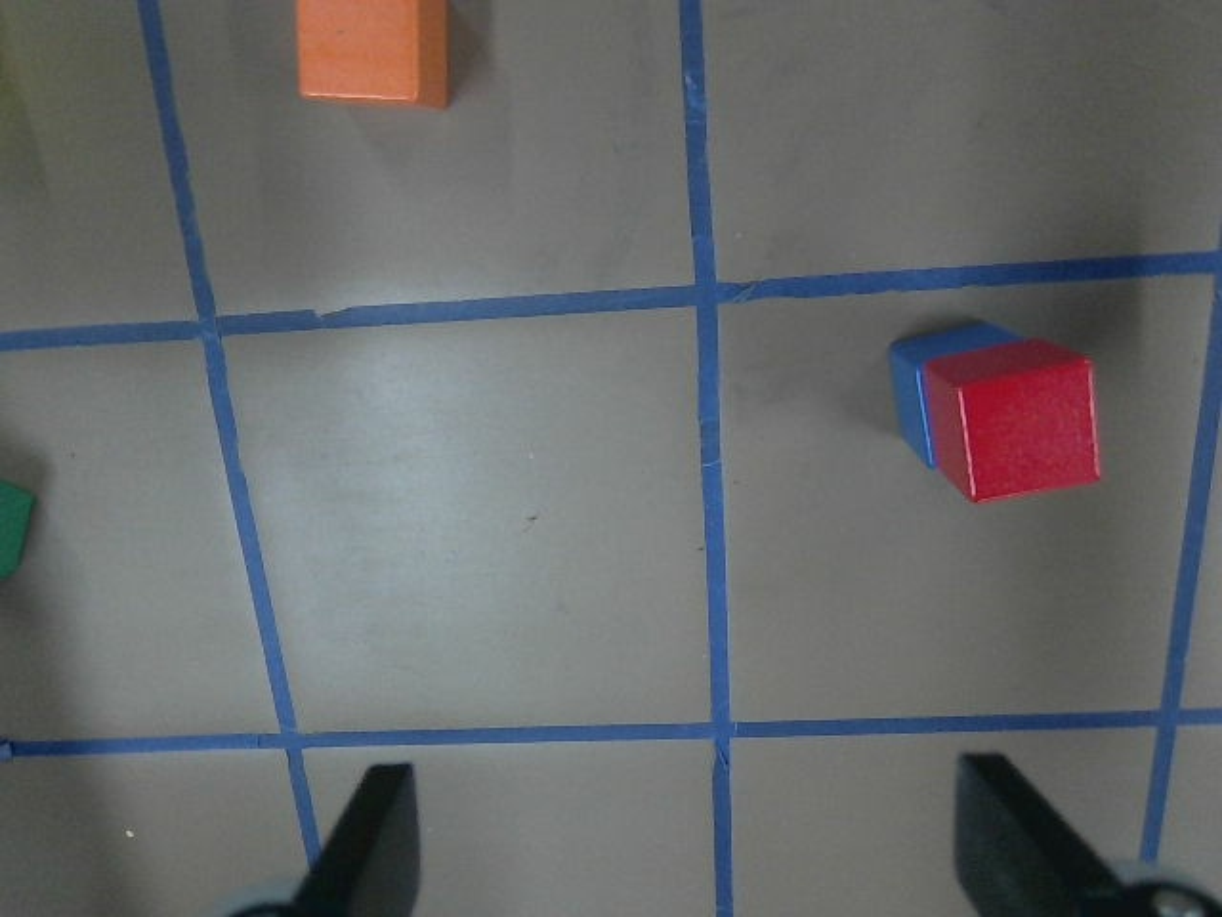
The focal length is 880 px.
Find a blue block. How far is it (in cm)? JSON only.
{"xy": [913, 352], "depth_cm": 39.7}
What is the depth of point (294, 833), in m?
0.527
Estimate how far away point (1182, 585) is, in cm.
44.9
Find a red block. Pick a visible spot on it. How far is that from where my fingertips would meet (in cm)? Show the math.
Where the fingertips would meet: pixel (681, 784), depth ~ 16.0 cm
Red block: pixel (1012, 405), depth ~ 33.2 cm
Forward = object depth - fingertip depth = 33.2 - 16.0 = 17.2 cm
Right of the fingertips ~ 13.6 cm
Down from the fingertips ~ -7.8 cm
Straight-line distance = sqrt(forward**2 + right**2 + down**2) = sqrt(17.2**2 + 13.6**2 + (-7.8)**2) = 23.3 cm
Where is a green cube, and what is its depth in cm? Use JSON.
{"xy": [14, 501], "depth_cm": 46.2}
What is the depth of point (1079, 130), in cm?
38.9
